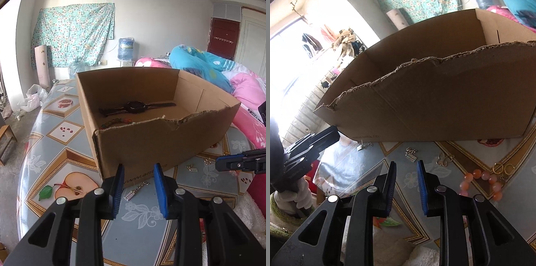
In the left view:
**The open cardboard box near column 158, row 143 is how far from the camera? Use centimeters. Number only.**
12.8

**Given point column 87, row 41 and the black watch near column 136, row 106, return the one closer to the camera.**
black watch near column 136, row 106

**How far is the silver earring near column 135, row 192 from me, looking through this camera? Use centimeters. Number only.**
16.8

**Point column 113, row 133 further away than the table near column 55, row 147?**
No.

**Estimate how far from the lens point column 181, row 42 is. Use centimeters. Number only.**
196.1

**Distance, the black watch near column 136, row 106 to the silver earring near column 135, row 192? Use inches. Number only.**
8.6

